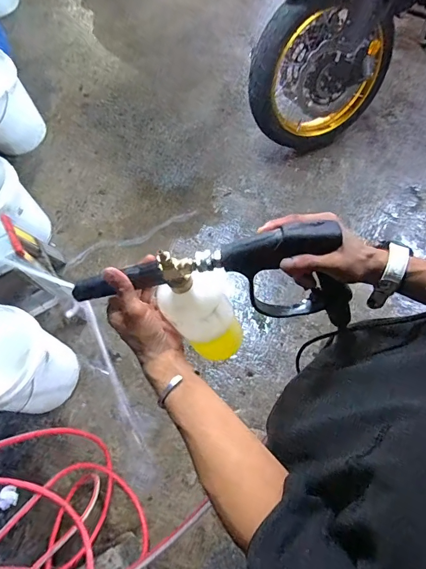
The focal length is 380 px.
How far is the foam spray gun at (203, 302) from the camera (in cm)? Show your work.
Endpoints: (73, 297), (343, 239)
Physical span ≈ 33.8 cm
Span in pixels = √((343 − 73)² + (297 − 239)²) = 276 px
Distance from the camera = focal length × physical span / span in pixels = 380 × 33.8 / 276 = 46.5 cm
